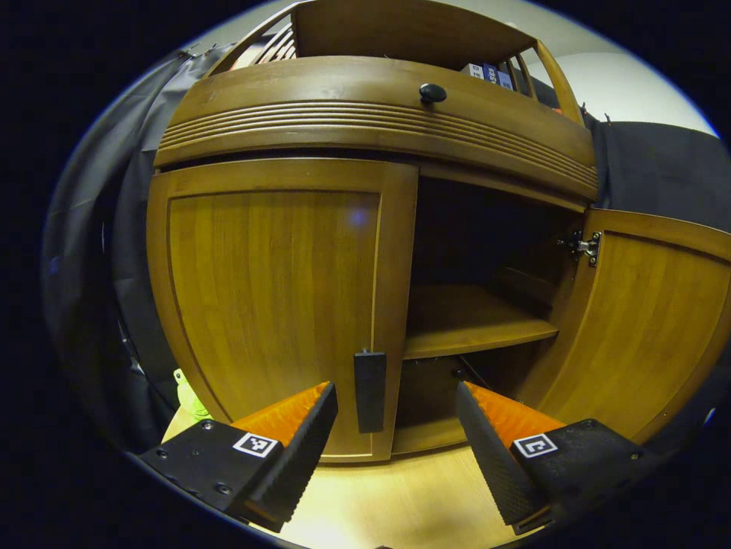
**The spot at (281, 441) is how far from the camera? Tell me briefly.**
In this image, the depth of the spot at (281, 441) is roughly 2.9 in.

**How far off is the spot at (268, 270) from whoever took this picture? Tell me briefly.**
The z-distance from the camera to the spot at (268, 270) is 7.9 in.

**depth of the spot at (376, 268)
Tell me briefly.**
The estimated depth of the spot at (376, 268) from the camera is 8.3 in.

**How far off is the spot at (365, 196) from the spot at (221, 317)? Tell me briefly.**
The straight-line distance between the spot at (221, 317) and the spot at (365, 196) is 7.3 in.

**From this vantage point, how far off is the spot at (496, 223)? Tell me briefly.**
Looking through the camera, the spot at (496, 223) is about 17.5 in away.

